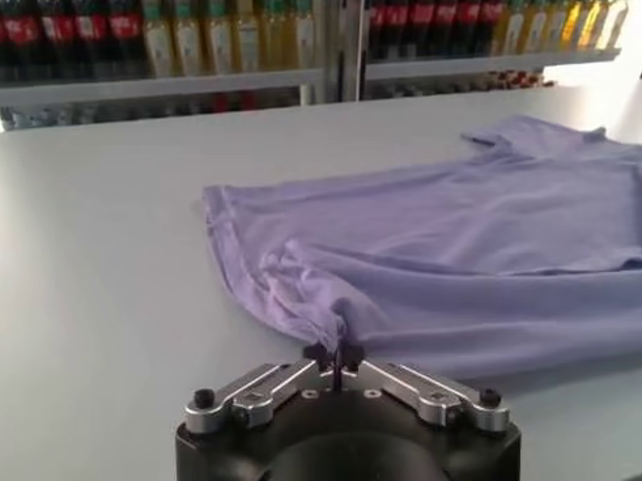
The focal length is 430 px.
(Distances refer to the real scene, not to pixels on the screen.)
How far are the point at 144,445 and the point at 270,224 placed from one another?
20.1 cm

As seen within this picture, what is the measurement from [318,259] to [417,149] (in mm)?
289

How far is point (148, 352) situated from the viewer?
270mm

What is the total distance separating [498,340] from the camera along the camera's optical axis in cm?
27.2

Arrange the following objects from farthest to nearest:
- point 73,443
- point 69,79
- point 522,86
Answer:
point 522,86 > point 69,79 > point 73,443

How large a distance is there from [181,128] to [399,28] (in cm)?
82.6

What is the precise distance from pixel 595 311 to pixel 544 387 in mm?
72

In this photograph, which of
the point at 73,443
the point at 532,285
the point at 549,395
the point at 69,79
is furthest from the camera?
the point at 69,79

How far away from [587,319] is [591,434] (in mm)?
84

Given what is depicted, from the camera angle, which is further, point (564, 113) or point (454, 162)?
point (564, 113)

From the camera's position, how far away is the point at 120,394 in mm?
244

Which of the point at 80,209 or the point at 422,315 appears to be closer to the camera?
the point at 422,315

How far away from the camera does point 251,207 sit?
392 millimetres

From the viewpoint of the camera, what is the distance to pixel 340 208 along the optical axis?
0.398 m

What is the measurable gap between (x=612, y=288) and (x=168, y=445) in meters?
0.298

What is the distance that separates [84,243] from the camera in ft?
1.185

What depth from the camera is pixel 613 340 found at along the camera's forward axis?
10.98 inches

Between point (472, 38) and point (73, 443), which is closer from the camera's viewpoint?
point (73, 443)

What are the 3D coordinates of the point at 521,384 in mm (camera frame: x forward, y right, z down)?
(270, 124, 90)

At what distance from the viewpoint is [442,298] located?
291mm

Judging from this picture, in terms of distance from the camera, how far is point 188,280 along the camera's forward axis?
32.7cm

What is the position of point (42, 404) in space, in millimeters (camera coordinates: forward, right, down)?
(236, -158, 93)

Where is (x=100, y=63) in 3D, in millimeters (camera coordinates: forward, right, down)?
(1006, -525, -420)
